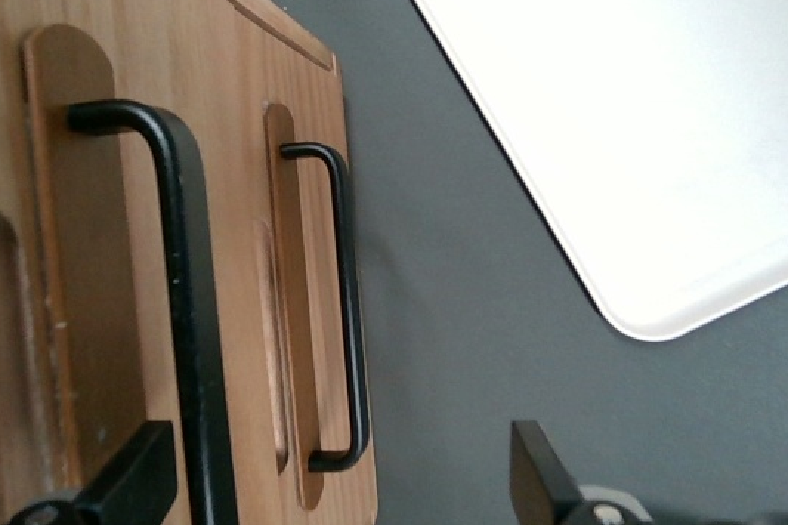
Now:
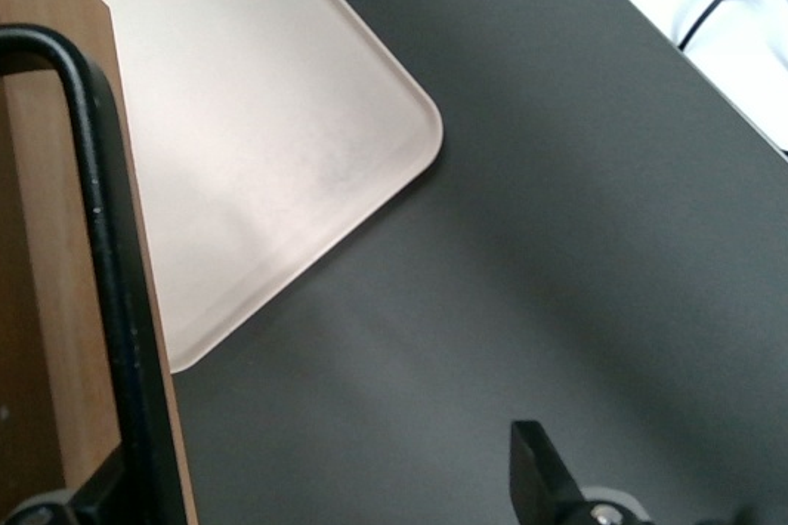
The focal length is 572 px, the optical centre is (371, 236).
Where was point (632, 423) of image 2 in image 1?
out of view
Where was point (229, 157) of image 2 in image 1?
[753, 120]
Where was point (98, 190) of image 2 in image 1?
moved
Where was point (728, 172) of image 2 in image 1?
out of view
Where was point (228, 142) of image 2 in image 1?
[755, 103]
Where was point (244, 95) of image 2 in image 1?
[787, 50]
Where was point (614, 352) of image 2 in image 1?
out of view
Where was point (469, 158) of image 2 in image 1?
out of view
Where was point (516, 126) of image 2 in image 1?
out of view
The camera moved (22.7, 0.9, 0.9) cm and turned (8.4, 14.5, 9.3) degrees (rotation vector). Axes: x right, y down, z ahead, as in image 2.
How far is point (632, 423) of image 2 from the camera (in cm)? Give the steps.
Match in image 1: out of view, so can't triangulate
Depth: about 38.0 cm
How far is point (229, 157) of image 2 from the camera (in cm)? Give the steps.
Match in image 1: (753, 120)
Lens distortion: small
Corrected for the turn = (753, 120) rotated by (-8.4, -14.5, -9.3) degrees = (552, 173)
Disparity in x = 552 - 229 = 323 px
Pixels from centre = 552 - 371 = 181 px
Depth = (focal length * move right - pixels from centre * move ahead) / disparity = (572 * 22.7 - 181 * 0.9) / 323 = (12984.4 - 162.9) / 323 = 12821.5 / 323 = 39.7 cm
